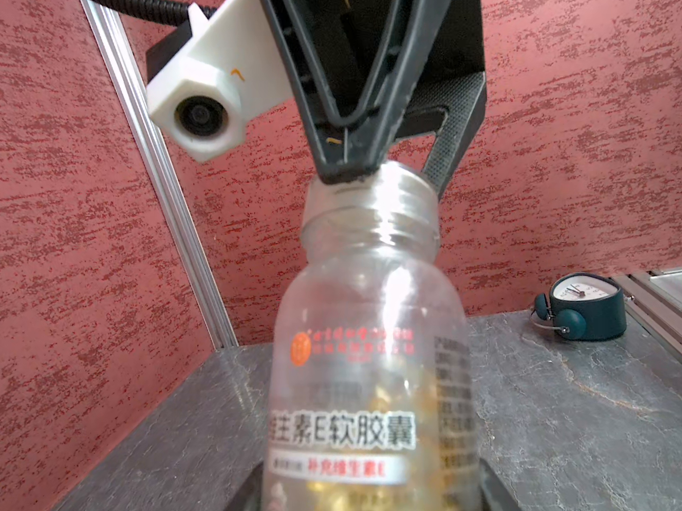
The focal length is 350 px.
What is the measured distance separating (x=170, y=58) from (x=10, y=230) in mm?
453

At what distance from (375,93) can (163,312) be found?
26.34 inches

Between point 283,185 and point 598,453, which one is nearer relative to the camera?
point 598,453

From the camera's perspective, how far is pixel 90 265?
55.3cm

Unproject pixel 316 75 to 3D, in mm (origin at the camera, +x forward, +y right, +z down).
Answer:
(100, -6, -45)

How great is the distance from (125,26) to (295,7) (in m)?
0.720

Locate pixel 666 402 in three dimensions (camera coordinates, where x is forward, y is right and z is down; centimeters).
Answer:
(31.4, 31.7, 13.4)

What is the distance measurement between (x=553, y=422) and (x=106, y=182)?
2.284 feet

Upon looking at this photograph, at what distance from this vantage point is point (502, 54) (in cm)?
52.5

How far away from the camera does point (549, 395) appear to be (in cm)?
36.5

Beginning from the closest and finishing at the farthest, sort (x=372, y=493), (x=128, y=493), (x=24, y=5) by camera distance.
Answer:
(x=372, y=493)
(x=128, y=493)
(x=24, y=5)

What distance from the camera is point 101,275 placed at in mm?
567

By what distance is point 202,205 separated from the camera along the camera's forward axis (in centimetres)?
72.3

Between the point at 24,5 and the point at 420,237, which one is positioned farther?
the point at 24,5

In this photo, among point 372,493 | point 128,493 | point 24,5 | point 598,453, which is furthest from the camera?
point 24,5

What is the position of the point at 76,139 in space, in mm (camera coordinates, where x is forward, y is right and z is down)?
(576, -390, -159)

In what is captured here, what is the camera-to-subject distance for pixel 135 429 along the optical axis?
0.534m

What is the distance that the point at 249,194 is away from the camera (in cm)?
69.1

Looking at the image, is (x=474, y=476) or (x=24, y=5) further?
(x=24, y=5)

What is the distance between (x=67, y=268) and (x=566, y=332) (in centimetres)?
66.6

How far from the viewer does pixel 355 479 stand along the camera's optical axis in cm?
6.2

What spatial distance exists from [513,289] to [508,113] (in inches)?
10.78

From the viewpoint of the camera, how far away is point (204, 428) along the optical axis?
489mm
